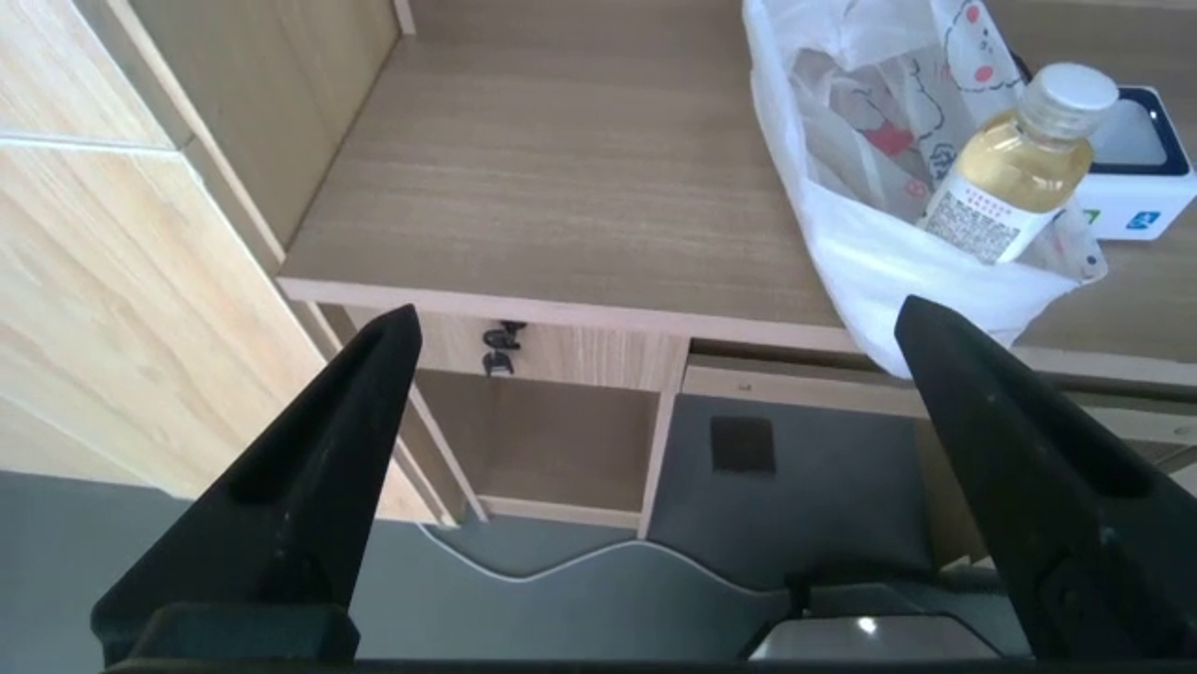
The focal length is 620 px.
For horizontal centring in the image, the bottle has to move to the left.
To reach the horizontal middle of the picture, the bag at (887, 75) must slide left.
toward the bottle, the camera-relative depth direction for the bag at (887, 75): closer
